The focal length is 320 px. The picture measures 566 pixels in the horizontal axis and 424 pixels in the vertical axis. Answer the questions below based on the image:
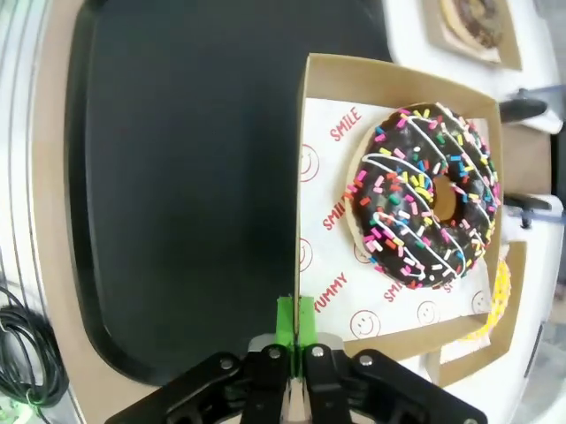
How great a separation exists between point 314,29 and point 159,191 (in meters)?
0.180

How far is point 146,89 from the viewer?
20.8cm

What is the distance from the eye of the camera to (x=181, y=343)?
9.23 inches

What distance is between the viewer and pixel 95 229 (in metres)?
0.211

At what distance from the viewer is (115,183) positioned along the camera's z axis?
0.211 m

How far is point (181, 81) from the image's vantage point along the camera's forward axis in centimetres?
21.3

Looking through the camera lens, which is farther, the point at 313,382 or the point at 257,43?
the point at 257,43

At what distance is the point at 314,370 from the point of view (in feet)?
0.293

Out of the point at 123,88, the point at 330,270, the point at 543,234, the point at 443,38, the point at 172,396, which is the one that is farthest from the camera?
the point at 543,234

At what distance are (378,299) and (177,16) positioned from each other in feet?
0.800

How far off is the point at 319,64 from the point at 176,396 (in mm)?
130

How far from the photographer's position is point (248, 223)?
0.238 m

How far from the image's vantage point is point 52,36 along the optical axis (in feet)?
0.589

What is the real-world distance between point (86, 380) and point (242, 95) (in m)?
0.275

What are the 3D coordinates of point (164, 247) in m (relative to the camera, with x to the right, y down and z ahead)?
(-0.088, 0.021, 0.225)

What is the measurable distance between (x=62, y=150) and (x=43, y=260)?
0.286 ft

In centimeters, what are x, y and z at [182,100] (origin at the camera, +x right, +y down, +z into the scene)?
(-7.4, -8.7, 21.5)

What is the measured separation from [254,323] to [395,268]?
0.152 meters

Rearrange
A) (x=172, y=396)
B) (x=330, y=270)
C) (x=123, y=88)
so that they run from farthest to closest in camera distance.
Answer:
1. (x=123, y=88)
2. (x=330, y=270)
3. (x=172, y=396)

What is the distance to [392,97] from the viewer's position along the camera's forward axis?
0.458 feet

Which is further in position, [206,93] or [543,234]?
[543,234]

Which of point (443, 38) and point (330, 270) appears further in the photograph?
point (443, 38)

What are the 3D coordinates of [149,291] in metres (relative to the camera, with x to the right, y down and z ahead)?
(-0.103, 0.056, 0.225)
